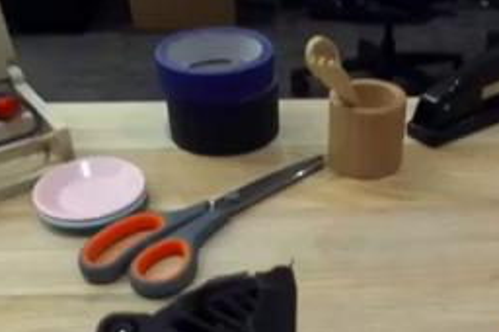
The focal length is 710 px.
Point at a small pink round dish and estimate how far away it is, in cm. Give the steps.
Location: (92, 186)
Endpoints: (34, 188), (143, 188)
Size in pixels = 143 − 34 = 109 px
Physical size ≈ 7.9 cm
Depth = focal length × physical size ÷ size in pixels = 710 × 7.9 ÷ 109 = 51.5 cm
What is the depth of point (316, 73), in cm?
49.2
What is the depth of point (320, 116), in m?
0.638
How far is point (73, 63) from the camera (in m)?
2.909
